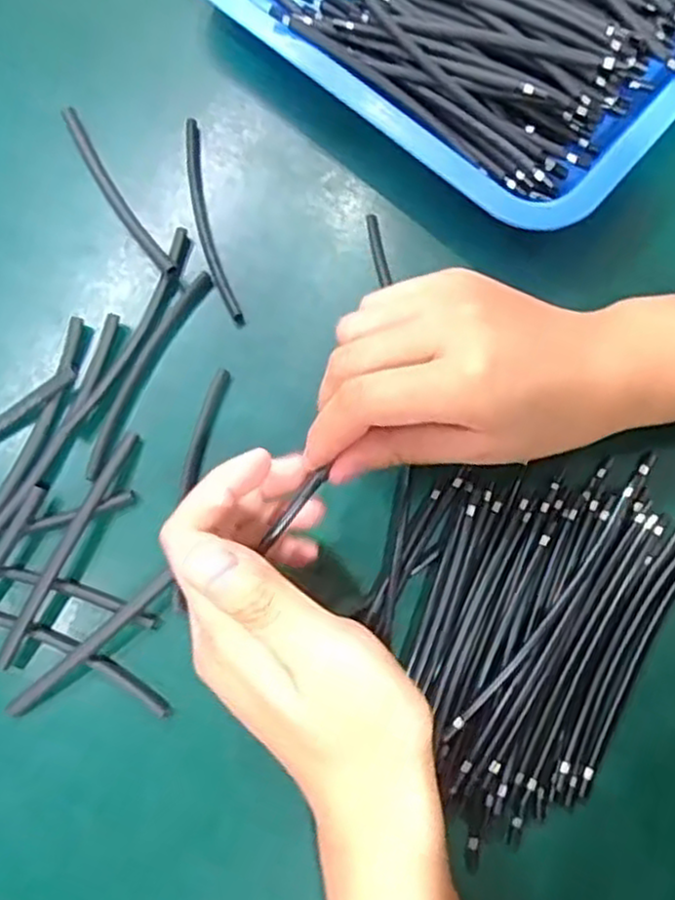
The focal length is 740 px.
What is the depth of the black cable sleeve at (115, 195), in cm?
38.1
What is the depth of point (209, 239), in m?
0.379
